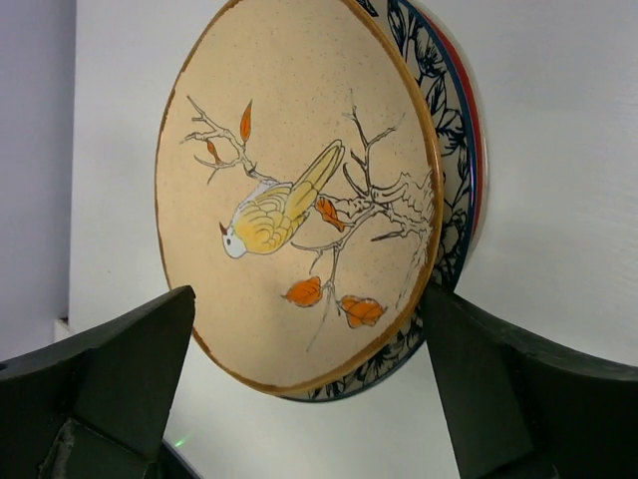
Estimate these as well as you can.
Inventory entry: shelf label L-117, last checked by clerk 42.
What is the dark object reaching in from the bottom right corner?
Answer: A gripper finger
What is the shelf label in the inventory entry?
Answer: L-117
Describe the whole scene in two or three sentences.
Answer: A stack of round, decorated plates sits on a pale surface, with the top one showing a painted picture on a tan background. Beneath it are a plate with a dark leafy pattern on its rim and the edge of a red one. Two dark gripper fingers reach in from the bottom corners.
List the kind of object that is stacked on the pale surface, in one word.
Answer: Plates
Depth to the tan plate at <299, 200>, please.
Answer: About 19.6 cm
